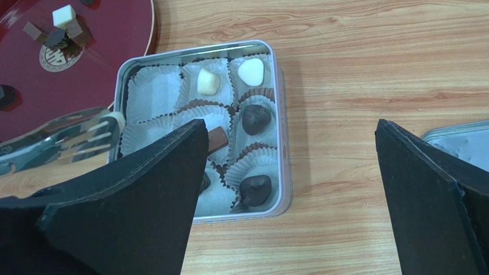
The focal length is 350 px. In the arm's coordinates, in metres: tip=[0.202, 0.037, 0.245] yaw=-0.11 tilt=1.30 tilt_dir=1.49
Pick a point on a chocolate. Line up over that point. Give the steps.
Chocolate: pixel (257, 117)
Going straight down, the gripper lands at: (323, 193)
Error right in the image ≈ -0.067 m
Error up in the image ≈ 0.079 m
Image right, in the arm's axes = (cos(yaw), sin(yaw)) = (cos(-0.11), sin(-0.11)) = (0.994, -0.110)
Image up, in the arm's axes = (-sin(yaw), cos(yaw)) = (0.110, 0.994)
Move = error right × image right + error up × image up = -0.067 × (0.994, -0.110) + 0.079 × (0.110, 0.994) = (-0.058, 0.086) m
Target = tip + move = (0.202, 0.037) + (-0.058, 0.086) = (0.144, 0.123) m
Length of the move = √((-0.058)² + 0.086²) = 0.104 m
Lined up to begin with (within 0.02 m)? 0.104 ≥ 0.02, so no
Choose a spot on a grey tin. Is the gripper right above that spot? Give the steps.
Grey tin: pixel (230, 50)
Going straight down, the gripper lands at: (323, 193)
Error right in the image ≈ -0.098 m
Error up in the image ≈ 0.157 m
Image right, in the arm's axes = (cos(yaw), sin(yaw)) = (cos(-0.11), sin(-0.11)) = (0.994, -0.110)
Image up, in the arm's axes = (-sin(yaw), cos(yaw)) = (0.110, 0.994)
Move = error right × image right + error up × image up = -0.098 × (0.994, -0.110) + 0.157 × (0.110, 0.994) = (-0.080, 0.167) m
Target = tip + move = (0.202, 0.037) + (-0.080, 0.167) = (0.122, 0.204) m
Length of the move = √((-0.080)² + 0.167²) = 0.185 m
Lined up (within 0.02 m)? 0.185 ≥ 0.02, so no
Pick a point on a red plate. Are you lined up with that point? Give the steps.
Red plate: pixel (64, 85)
Going straight down, the gripper lands at: (323, 193)
Error right in the image ≈ -0.341 m
Error up in the image ≈ 0.146 m
Image right, in the arm's axes = (cos(yaw), sin(yaw)) = (cos(-0.11), sin(-0.11)) = (0.994, -0.110)
Image up, in the arm's axes = (-sin(yaw), cos(yaw)) = (0.110, 0.994)
Move = error right × image right + error up × image up = -0.341 × (0.994, -0.110) + 0.146 × (0.110, 0.994) = (-0.323, 0.183) m
Target = tip + move = (0.202, 0.037) + (-0.323, 0.183) = (-0.121, 0.220) m
Length of the move = √((-0.323)² + 0.183²) = 0.371 m
Lined up (within 0.02 m)? 0.371 ≥ 0.02, so no
